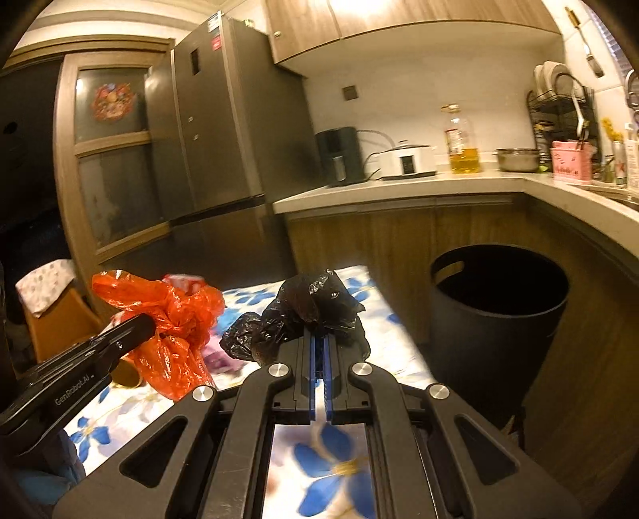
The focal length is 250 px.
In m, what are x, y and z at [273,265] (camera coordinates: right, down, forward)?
(-0.184, 0.014, 1.024)

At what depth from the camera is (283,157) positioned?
1097 millimetres

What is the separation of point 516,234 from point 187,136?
4.715 feet

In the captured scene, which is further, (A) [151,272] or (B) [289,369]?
(A) [151,272]

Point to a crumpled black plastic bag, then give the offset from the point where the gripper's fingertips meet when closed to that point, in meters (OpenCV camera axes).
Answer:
(311, 308), offset (-0.004, -0.016, -0.020)

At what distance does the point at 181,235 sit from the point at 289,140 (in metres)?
0.782

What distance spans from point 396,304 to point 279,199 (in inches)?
26.69

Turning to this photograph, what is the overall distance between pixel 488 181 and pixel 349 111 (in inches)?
37.30

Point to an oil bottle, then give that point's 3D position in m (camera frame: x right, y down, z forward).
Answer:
(464, 140), at (0.671, -0.555, 0.885)

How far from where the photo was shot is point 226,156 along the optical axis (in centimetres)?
89.2

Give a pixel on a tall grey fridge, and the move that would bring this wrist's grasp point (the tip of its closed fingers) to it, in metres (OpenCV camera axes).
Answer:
[223, 132], offset (-0.383, -0.560, 0.721)

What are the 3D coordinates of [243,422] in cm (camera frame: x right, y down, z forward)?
(-2.1, 4.5, 5.7)

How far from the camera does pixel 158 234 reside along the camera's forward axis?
1244 millimetres

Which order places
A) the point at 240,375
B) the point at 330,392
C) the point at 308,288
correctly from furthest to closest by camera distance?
the point at 240,375 > the point at 308,288 > the point at 330,392

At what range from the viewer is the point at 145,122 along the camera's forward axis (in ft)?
3.605

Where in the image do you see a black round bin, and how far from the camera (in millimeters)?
(499, 320), 196 millimeters

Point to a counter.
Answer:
(399,185)

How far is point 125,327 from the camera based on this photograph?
12.6 cm

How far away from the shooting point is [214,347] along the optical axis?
0.301 m

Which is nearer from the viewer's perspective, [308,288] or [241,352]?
[308,288]

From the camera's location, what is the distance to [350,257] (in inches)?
39.05

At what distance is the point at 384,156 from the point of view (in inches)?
40.32
